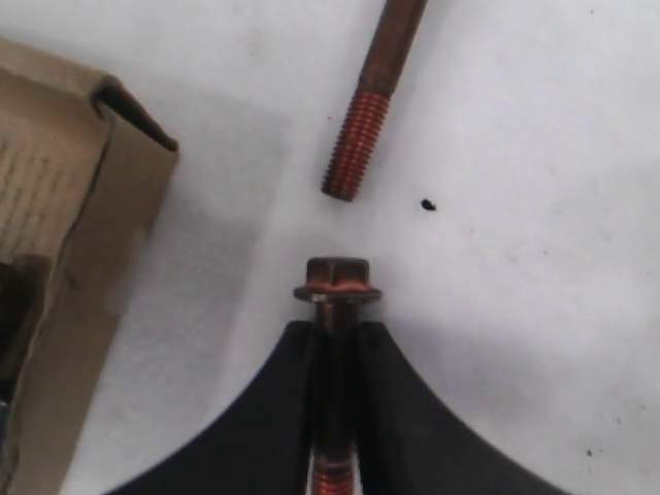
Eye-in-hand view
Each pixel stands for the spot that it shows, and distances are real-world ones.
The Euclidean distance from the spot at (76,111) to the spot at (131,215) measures 25 millimeters.
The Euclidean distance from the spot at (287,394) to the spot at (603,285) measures 82 millimeters.
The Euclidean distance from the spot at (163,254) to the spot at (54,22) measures 68 millimeters.
